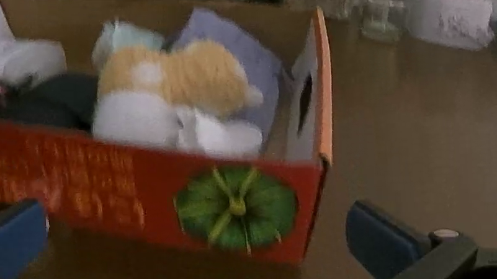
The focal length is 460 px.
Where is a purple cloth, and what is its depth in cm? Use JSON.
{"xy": [260, 64], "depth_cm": 38.2}
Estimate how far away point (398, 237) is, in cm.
9.8
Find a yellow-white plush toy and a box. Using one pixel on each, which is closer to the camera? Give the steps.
Yellow-white plush toy: at (201, 75), depth ≈ 30.3 cm
Box: at (122, 190), depth ≈ 22.6 cm
Comparison: 22.6 < 30.3
Closer: box
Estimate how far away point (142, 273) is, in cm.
22.9
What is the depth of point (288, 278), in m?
0.23
